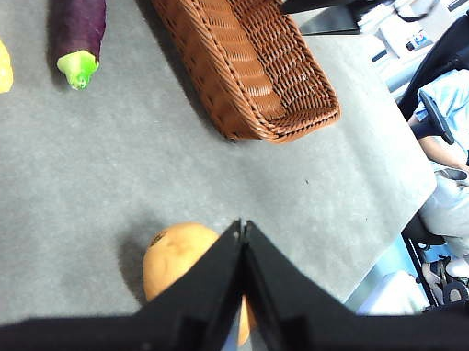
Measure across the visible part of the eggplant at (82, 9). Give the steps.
True span ≈ 4.6 cm
Edge pixels: (50, 9), (105, 9)
Apparent span = 105 - 50 = 55 px
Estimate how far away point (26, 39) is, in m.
0.30
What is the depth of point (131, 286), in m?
0.27
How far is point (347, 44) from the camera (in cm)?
84.5
